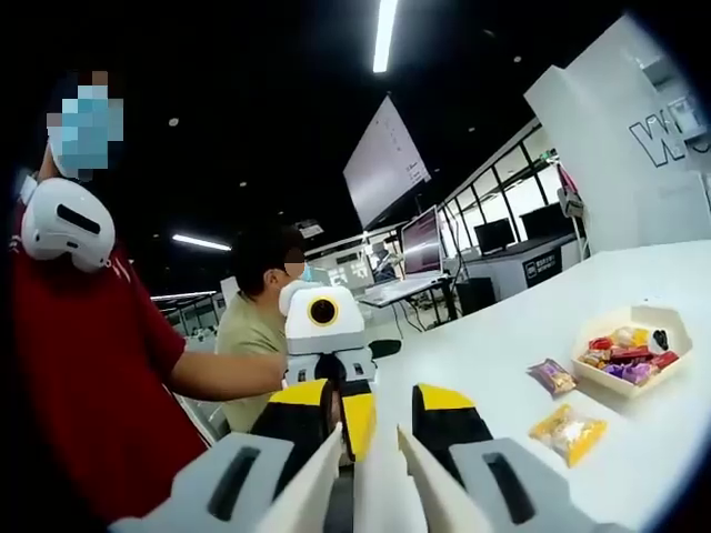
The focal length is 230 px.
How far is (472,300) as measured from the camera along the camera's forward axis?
2.472 meters

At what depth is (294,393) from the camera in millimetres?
88

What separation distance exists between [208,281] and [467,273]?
510.0cm

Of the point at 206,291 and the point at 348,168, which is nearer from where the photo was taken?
the point at 348,168

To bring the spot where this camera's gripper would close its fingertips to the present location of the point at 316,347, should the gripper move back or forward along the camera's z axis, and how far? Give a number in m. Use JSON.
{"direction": "forward", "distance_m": 0.082}

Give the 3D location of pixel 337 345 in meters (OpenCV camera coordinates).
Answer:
(-0.030, 0.065, 0.213)

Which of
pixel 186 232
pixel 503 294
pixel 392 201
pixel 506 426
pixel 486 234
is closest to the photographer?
pixel 506 426

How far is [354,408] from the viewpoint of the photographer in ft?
0.419

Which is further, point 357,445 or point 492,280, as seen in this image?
point 492,280

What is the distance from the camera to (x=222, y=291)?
172.92 inches

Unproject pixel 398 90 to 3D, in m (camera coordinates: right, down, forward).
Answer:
(0.299, -1.881, 1.786)

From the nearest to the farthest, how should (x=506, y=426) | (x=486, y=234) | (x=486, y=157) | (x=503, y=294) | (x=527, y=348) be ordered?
(x=506, y=426) < (x=527, y=348) < (x=503, y=294) < (x=486, y=234) < (x=486, y=157)

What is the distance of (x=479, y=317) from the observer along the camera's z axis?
621mm

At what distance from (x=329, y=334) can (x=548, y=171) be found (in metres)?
3.719

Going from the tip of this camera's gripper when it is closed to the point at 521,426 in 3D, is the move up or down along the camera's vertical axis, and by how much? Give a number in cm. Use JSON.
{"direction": "down", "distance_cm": 10.9}

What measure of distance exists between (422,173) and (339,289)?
0.563m

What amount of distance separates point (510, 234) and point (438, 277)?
7.968 feet

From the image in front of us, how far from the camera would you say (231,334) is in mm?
498

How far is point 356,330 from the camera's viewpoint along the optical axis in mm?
216

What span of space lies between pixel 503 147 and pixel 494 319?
379.5 cm

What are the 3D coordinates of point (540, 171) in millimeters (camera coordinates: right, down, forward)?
(2539, -1563, 2501)

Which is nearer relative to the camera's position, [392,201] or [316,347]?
[316,347]

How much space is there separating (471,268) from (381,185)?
216.6 cm

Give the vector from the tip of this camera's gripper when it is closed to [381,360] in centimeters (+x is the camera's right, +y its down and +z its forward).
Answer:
(2.1, 14.7, 41.6)

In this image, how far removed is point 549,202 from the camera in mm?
2555

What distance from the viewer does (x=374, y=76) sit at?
1538mm

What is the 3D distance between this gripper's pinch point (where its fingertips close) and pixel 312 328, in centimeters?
10.2
